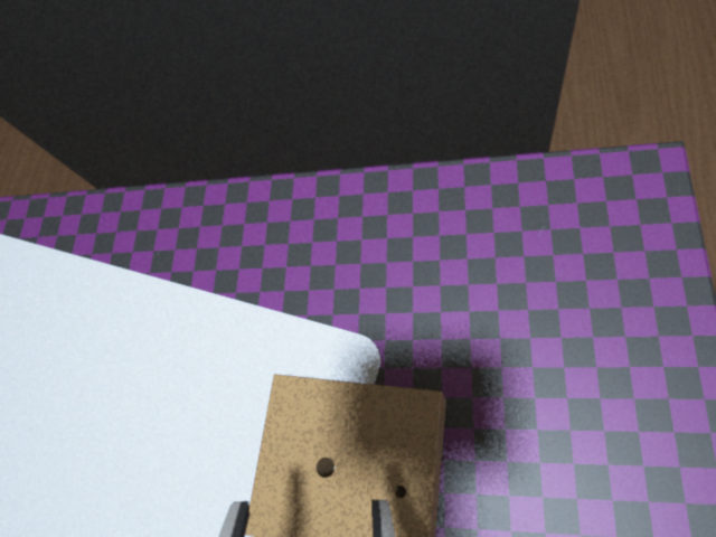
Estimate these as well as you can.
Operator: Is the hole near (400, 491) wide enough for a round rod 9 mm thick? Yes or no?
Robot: No.
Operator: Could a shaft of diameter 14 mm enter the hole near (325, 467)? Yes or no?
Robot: No.
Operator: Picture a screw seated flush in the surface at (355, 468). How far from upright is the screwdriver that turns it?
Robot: 0 degrees.
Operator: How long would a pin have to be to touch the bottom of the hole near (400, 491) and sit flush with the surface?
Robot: 7 mm.
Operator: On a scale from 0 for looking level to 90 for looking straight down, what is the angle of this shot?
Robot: 66 degrees.
